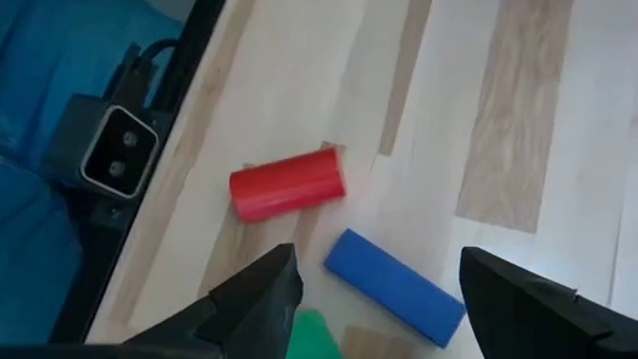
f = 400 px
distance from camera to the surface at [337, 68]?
26.1 centimetres
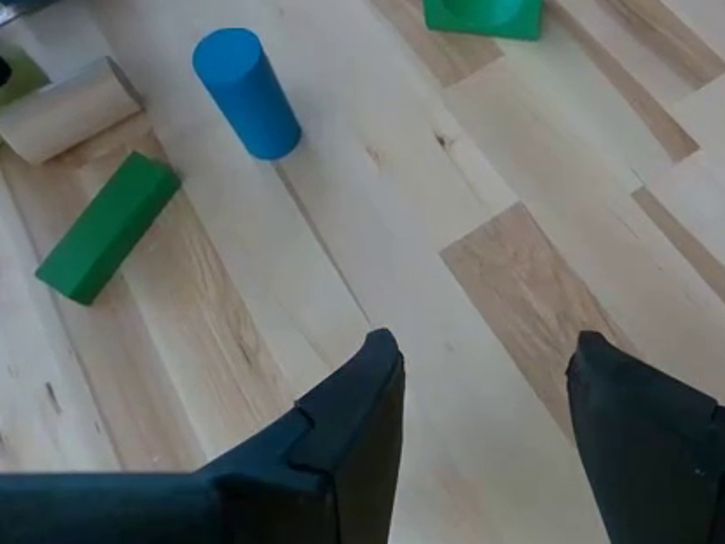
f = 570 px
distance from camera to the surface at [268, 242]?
27.6 centimetres
